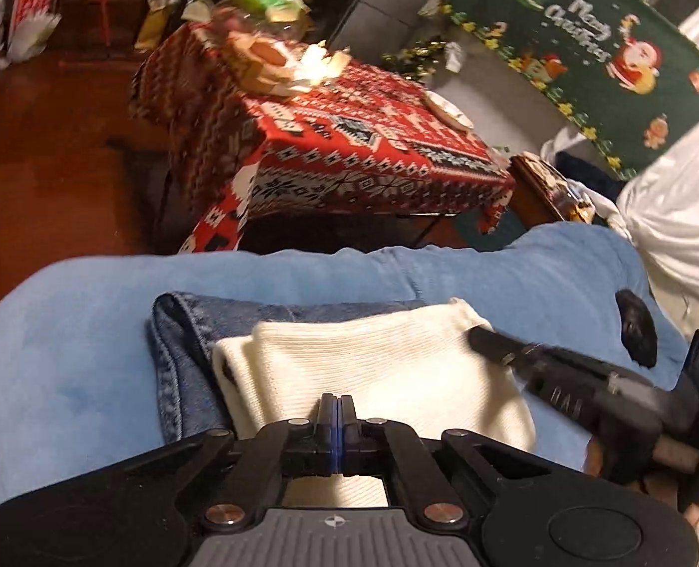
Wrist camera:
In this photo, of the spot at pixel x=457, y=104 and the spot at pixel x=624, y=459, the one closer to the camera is the spot at pixel x=624, y=459.
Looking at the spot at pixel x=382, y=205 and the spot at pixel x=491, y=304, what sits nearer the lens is the spot at pixel x=491, y=304.
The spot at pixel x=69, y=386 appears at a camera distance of 12.5 cm.
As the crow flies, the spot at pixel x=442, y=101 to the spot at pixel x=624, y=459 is 124.0 cm.
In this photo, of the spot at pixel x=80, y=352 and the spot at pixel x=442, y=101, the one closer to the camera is the spot at pixel x=80, y=352.
